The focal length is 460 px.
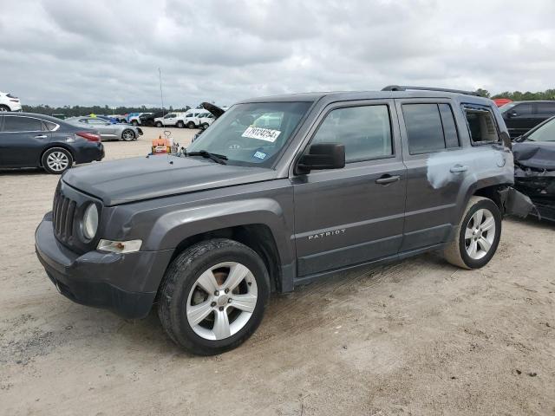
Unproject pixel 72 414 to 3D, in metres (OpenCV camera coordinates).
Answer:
(-1.15, 1.16, 2.58)

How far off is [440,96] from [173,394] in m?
3.56

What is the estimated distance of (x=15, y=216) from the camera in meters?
6.84

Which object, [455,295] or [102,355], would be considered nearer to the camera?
[102,355]

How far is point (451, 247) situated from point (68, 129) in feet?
32.0

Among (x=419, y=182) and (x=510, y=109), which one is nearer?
(x=419, y=182)

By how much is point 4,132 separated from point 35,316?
817cm

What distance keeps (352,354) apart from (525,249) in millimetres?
3463

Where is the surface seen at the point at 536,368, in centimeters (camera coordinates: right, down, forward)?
(170, 106, 301)

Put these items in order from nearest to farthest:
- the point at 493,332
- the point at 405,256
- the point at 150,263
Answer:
1. the point at 150,263
2. the point at 493,332
3. the point at 405,256

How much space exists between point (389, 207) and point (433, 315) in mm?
961

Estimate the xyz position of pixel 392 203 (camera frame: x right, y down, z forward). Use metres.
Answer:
(0.98, -0.04, 3.89)

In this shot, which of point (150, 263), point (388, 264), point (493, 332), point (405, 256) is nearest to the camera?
point (150, 263)

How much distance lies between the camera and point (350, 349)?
3.25 m

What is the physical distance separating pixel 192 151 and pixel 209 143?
171mm

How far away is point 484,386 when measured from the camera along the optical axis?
9.25ft

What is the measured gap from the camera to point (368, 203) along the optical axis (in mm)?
3738

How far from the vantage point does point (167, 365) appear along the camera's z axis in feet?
10.1

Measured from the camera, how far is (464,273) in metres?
4.74

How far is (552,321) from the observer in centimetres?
367

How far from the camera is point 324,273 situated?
144 inches

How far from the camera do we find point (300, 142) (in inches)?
136

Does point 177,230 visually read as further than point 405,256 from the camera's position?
No
